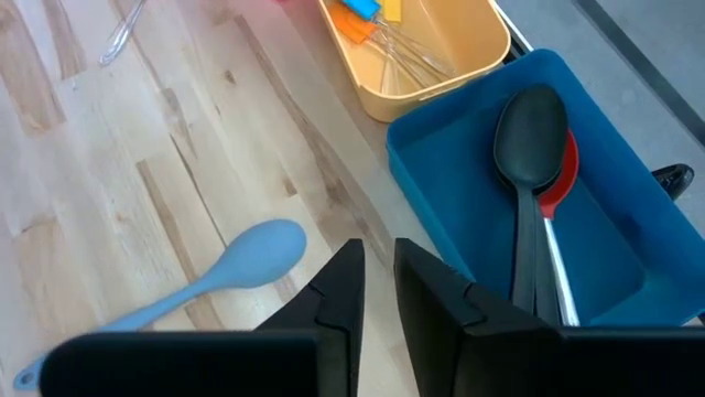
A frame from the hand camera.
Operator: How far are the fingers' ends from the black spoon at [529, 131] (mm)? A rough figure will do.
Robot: 290 mm in a straight line.
